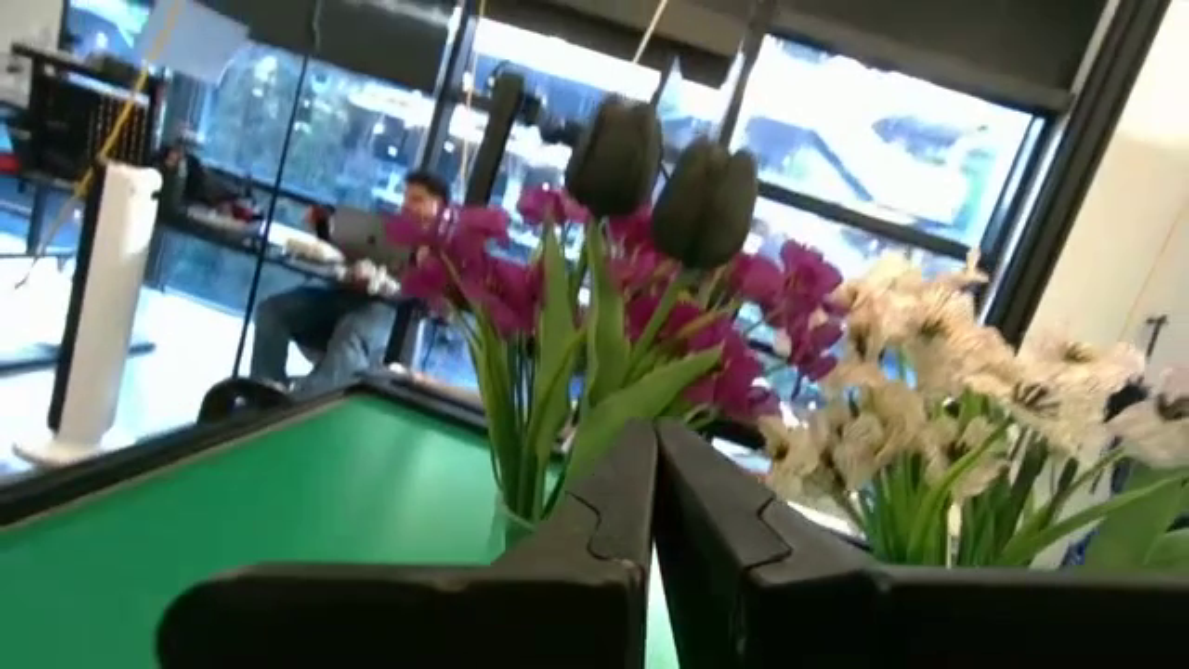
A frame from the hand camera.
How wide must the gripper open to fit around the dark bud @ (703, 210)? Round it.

Approximately 3 centimetres

